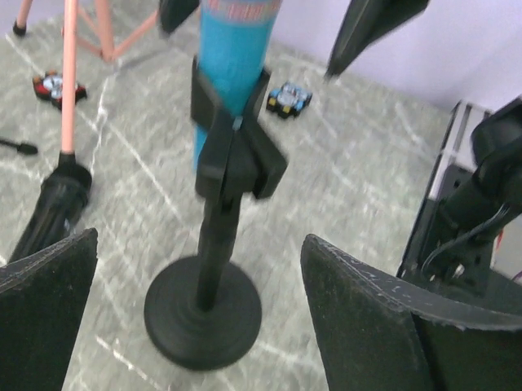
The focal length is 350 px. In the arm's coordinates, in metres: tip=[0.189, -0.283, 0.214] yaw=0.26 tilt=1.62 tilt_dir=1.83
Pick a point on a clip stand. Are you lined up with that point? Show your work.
Clip stand: pixel (202, 305)
Spot straight below the gripper: (181, 373)
Gap right in the picture ≈ 0.014 m
Gap up in the picture ≈ 0.051 m
Picture right, in the arm's axes = (cos(yaw), sin(yaw)) = (cos(0.26), sin(0.26)) = (0.966, 0.257)
Picture up, in the arm's axes = (-sin(yaw), cos(yaw)) = (-0.257, 0.966)
Move = gap right × picture right + gap up × picture up = 0.014 × (0.966, 0.257) + 0.051 × (-0.257, 0.966) = (0.000, 0.053) m
Goal = tip + move = (0.189, -0.283) + (0.000, 0.053) = (0.189, -0.230) m
Length of the move = √(0.000² + 0.053²) = 0.053 m
Lined up (within 0.02 m)? 0.053 ≥ 0.02, so no
